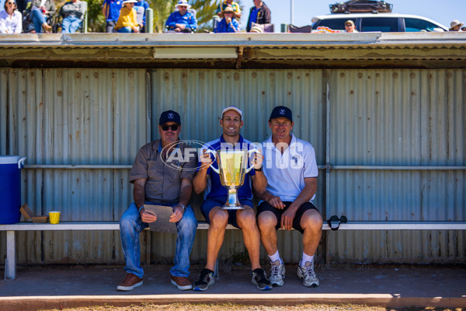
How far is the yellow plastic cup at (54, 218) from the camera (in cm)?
537.9
